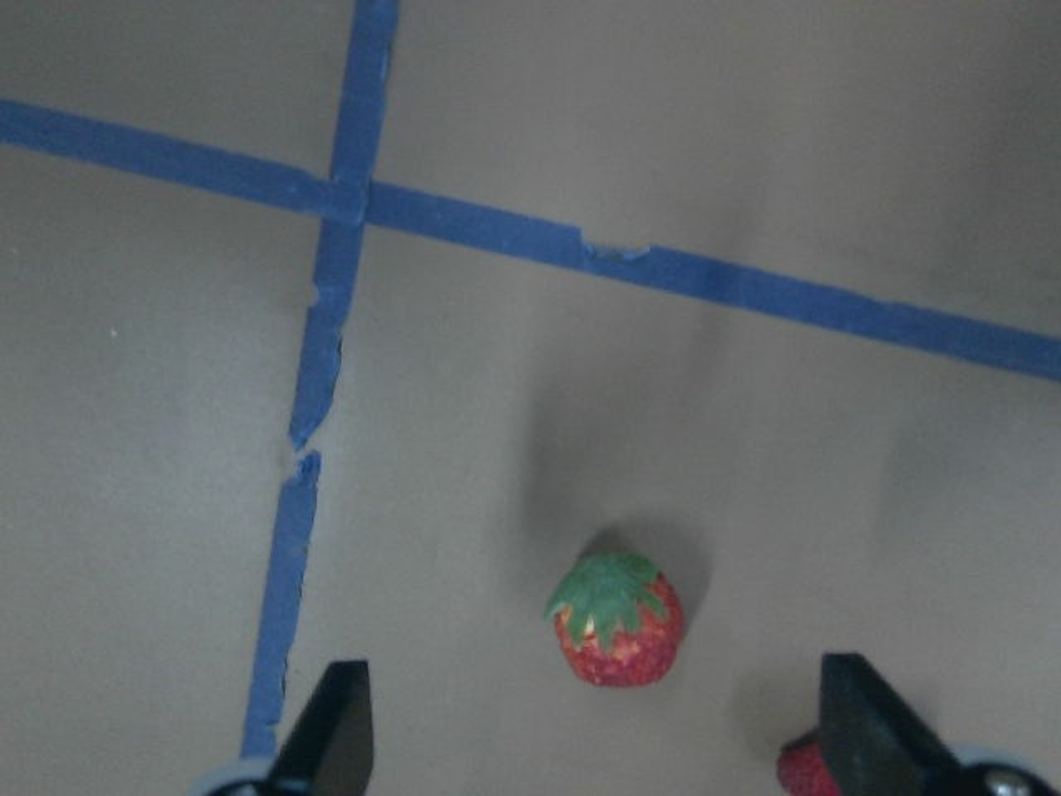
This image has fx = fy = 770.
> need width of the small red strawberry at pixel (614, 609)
~29 millimeters
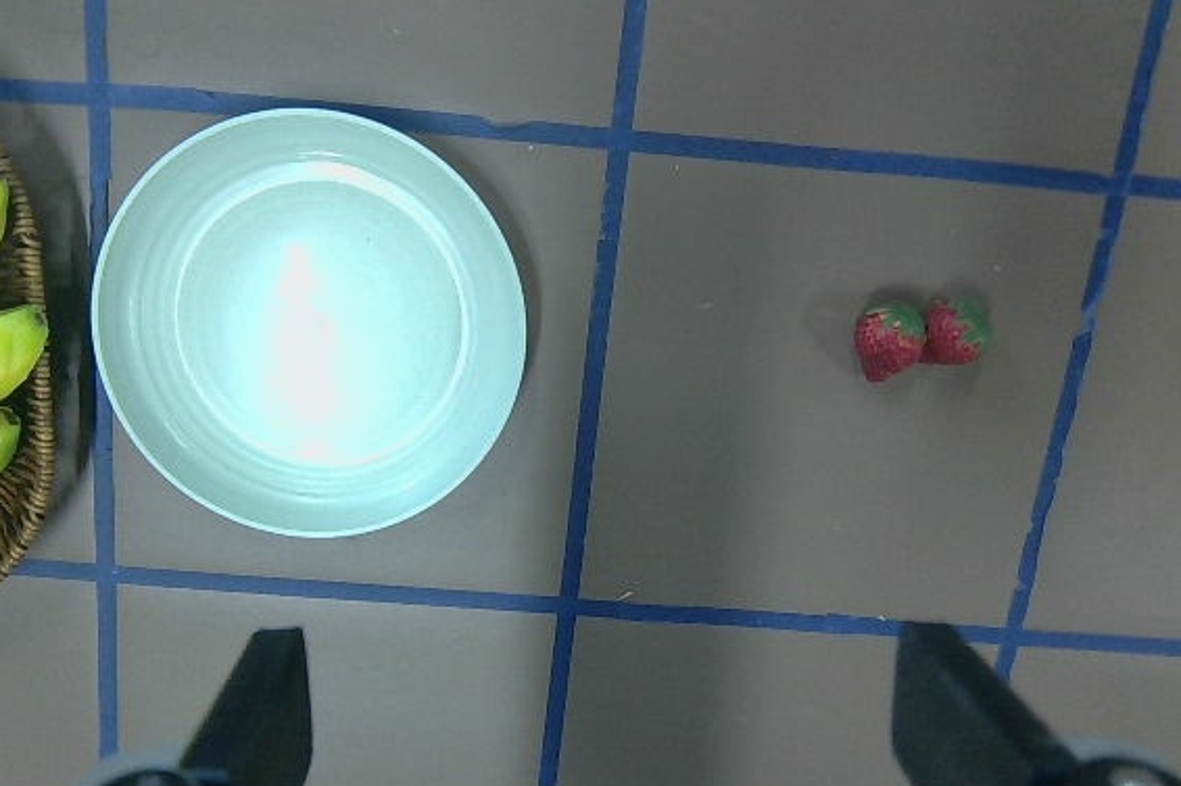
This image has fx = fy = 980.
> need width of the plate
~196 millimeters
